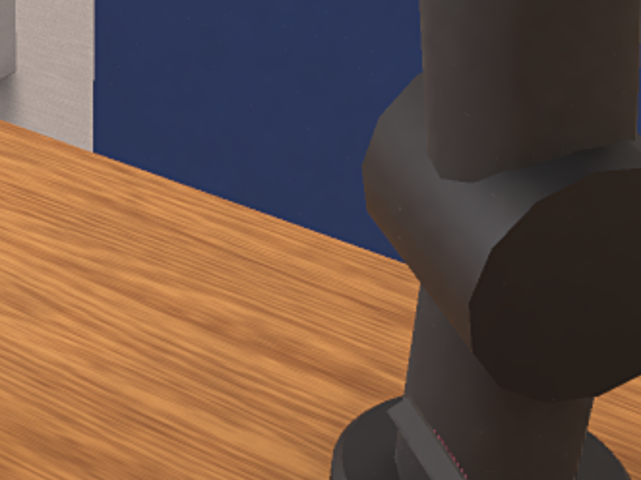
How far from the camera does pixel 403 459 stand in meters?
0.624

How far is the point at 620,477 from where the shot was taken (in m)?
0.646

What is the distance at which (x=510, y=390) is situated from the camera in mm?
552

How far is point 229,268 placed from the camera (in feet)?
2.729

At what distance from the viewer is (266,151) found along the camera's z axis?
82.18 inches

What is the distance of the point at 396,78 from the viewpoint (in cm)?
193.9

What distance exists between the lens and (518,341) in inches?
21.31

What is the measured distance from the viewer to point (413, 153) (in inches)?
22.53
